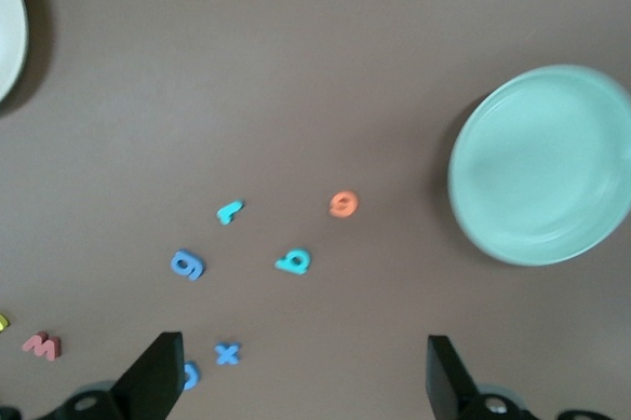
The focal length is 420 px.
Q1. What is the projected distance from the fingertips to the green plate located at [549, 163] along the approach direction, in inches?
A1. 10.8

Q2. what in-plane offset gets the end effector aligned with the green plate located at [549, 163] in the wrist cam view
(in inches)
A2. 9.2 right; 2.3 up

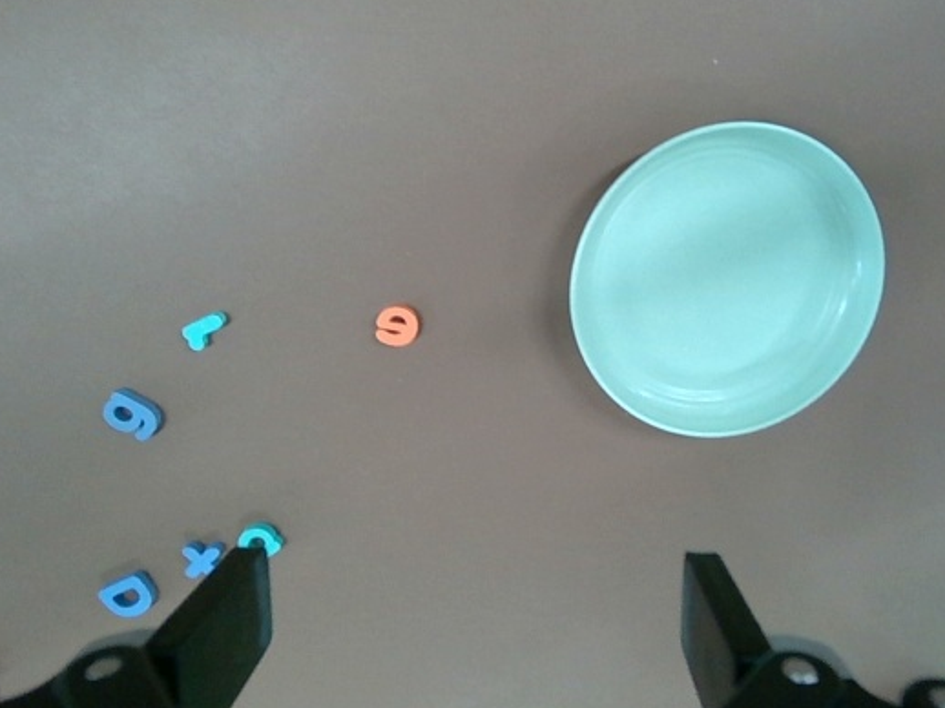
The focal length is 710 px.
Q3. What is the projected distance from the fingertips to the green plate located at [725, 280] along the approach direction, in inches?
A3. 11.5

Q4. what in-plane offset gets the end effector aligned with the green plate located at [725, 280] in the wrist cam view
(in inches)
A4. 5.4 right; 1.8 up

